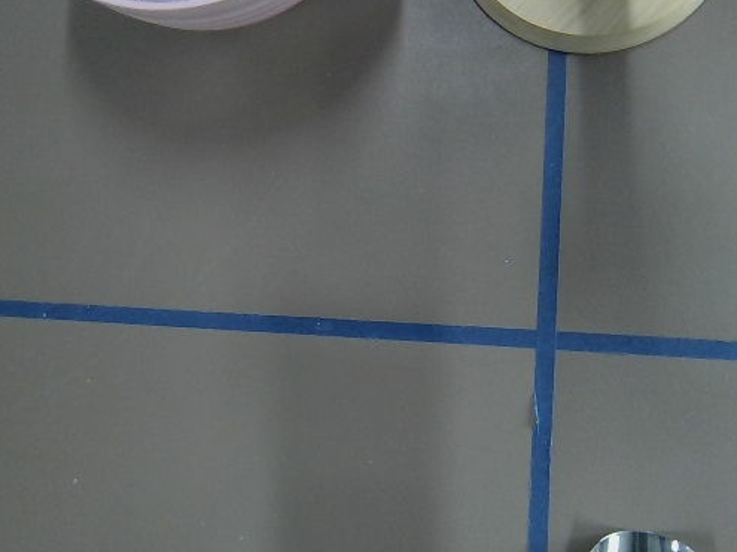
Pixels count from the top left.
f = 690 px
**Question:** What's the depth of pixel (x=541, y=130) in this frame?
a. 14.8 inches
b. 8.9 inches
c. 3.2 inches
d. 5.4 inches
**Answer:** a

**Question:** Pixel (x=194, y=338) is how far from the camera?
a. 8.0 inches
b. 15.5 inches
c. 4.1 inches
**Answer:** b

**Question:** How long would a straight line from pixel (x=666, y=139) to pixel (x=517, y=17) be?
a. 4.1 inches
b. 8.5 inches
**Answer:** a

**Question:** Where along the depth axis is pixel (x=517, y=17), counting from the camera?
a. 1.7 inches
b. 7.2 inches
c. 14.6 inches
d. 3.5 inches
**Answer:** c

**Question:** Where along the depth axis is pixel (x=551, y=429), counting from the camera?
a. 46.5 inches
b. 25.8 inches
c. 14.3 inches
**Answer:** c

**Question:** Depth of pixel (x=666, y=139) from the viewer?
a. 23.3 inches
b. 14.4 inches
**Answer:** b

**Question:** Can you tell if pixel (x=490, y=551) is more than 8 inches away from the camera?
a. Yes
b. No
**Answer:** a

